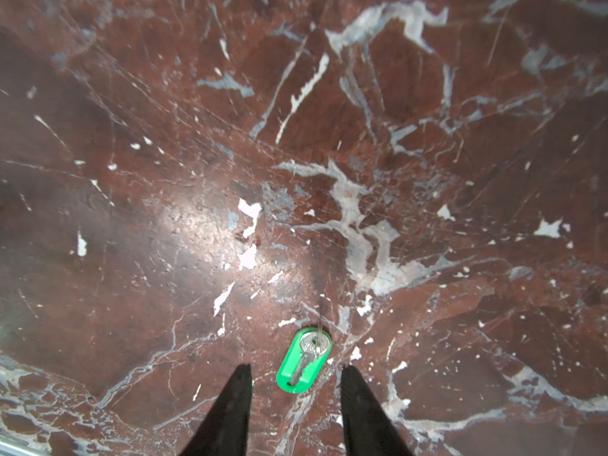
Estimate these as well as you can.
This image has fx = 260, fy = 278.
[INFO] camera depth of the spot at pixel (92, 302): 13.5cm
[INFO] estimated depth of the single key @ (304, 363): 15.0cm
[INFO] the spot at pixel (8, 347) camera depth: 14.6cm
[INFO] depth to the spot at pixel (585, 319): 14.4cm
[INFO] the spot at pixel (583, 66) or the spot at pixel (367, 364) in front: the spot at pixel (583, 66)
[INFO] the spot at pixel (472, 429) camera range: 17.5cm
